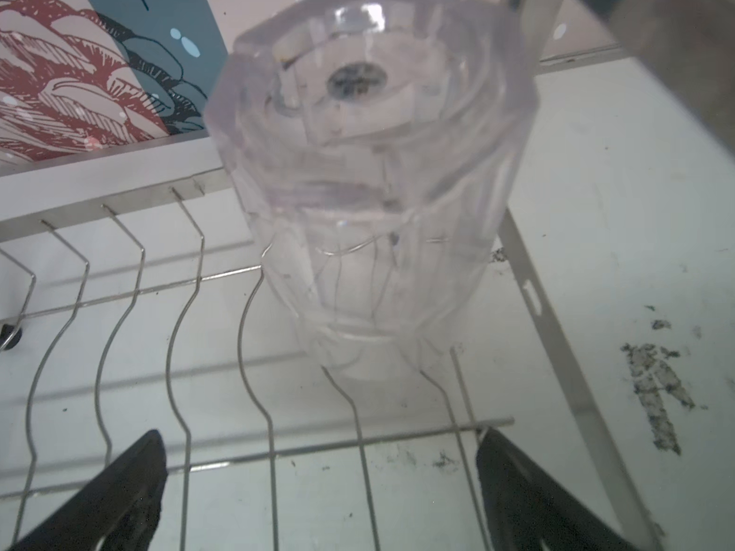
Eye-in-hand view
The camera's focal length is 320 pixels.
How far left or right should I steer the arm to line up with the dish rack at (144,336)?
Left 112 millimetres
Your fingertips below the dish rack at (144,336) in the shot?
Yes
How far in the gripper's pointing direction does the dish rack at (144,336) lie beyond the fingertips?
101 millimetres
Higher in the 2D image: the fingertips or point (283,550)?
The fingertips
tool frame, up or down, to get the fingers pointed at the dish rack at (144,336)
Down
